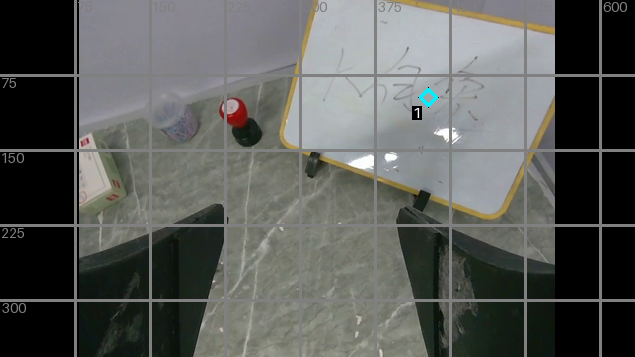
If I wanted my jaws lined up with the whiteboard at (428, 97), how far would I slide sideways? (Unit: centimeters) Right by 12.8 centimeters
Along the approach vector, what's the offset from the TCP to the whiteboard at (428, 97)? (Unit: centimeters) Roughly 20.9 centimeters
